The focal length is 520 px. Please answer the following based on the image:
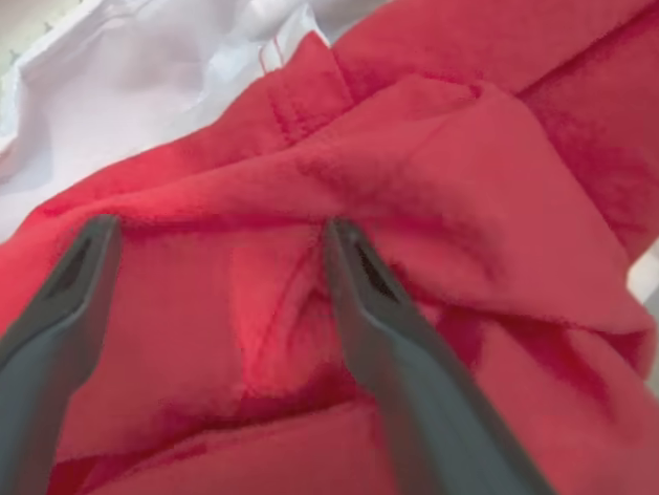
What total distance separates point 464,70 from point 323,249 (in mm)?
57

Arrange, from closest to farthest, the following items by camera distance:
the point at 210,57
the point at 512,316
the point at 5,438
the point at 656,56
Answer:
the point at 5,438 → the point at 512,316 → the point at 656,56 → the point at 210,57

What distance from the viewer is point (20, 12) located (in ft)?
0.368

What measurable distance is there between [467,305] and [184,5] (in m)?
0.132

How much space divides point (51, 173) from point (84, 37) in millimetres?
44

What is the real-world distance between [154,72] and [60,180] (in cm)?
5.3

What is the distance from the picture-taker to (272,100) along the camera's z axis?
12.5 centimetres

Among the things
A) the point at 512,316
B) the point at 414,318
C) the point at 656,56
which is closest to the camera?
the point at 414,318

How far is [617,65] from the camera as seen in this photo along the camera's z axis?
0.441ft

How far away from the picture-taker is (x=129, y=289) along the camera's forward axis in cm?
10.3

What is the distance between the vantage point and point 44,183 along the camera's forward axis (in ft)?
0.485

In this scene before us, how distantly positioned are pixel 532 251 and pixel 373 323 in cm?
4.3

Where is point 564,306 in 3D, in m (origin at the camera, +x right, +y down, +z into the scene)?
(0.044, 0.011, 0.112)

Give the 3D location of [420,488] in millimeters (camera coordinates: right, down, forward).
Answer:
(11, 31, 73)

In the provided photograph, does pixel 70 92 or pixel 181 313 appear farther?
pixel 70 92

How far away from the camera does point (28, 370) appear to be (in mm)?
66

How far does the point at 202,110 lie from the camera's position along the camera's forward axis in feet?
0.626

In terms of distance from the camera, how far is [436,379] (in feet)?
0.256

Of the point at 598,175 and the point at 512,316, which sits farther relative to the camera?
the point at 598,175

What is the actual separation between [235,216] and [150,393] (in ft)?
0.130

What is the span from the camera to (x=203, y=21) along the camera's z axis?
0.178 meters

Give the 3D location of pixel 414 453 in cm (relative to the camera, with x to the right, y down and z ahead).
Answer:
(1.1, 2.7, 7.5)

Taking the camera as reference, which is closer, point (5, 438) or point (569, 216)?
point (5, 438)
